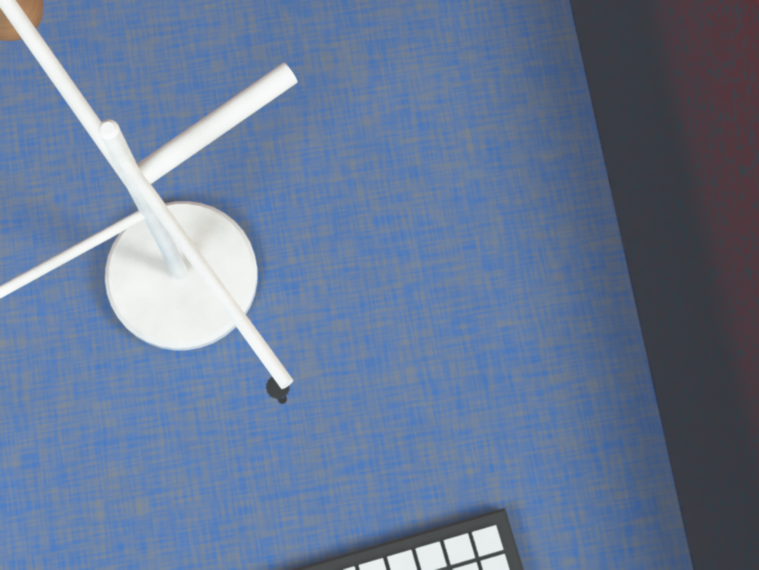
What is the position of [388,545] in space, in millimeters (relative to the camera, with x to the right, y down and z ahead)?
(6, 168, 974)

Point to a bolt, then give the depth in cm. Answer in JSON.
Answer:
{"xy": [277, 390], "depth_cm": 75.2}

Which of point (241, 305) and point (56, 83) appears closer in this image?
point (56, 83)

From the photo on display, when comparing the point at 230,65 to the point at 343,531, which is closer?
the point at 343,531

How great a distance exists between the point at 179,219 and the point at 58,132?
0.113 meters

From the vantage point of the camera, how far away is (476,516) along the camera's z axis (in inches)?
38.61

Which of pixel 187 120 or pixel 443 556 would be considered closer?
pixel 443 556

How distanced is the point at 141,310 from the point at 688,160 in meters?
0.434

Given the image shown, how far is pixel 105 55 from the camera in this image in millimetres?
1072

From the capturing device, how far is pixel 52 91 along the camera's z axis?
1065 mm

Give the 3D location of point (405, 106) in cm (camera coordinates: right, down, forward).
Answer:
(1.8, -12.6, 106.3)

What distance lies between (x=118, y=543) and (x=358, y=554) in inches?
6.22

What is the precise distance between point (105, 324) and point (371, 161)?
215 mm

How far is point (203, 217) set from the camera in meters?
1.028

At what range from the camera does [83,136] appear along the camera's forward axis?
1.057m

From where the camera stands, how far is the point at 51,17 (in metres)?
1.079

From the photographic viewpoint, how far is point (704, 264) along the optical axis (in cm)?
115.5

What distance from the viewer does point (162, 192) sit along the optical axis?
104.7 centimetres
